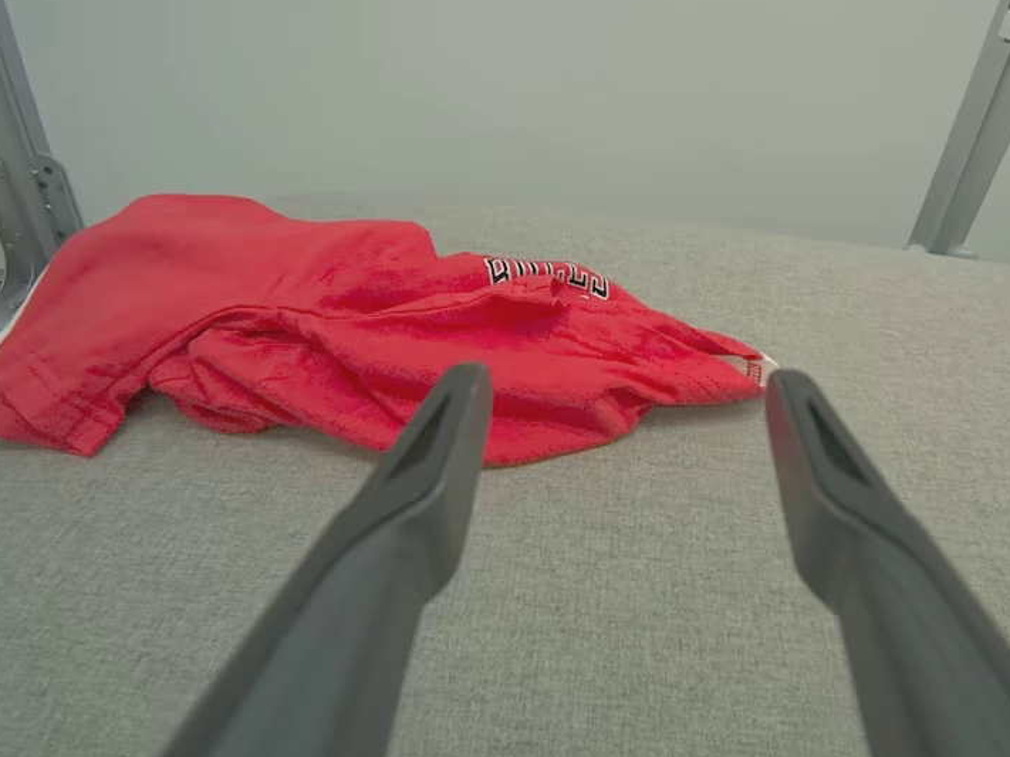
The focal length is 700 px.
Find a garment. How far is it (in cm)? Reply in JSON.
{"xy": [287, 321], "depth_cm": 25.0}
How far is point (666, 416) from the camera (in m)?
0.280
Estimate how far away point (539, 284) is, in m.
0.275
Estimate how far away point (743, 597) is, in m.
0.219
